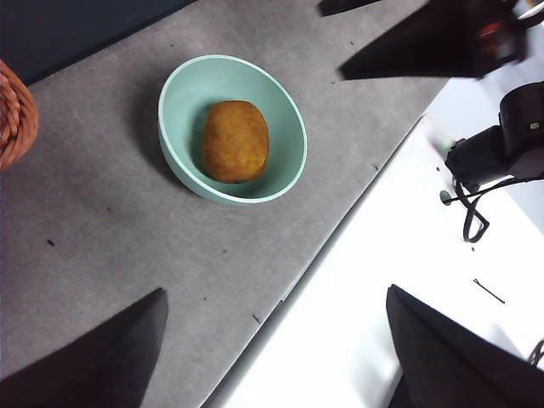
What lateral offset do the fingertips have to make up to be aligned with the basket located at 19,115?
Answer: 5.6 inches to the left
What lateral offset do the fingertips have to make up to be aligned with the mint-green bowl located at 208,80?
Answer: 2.3 inches to the left
tcp to the mint-green bowl located at 208,80 along the approach axis, how far
Answer: About 9.1 inches
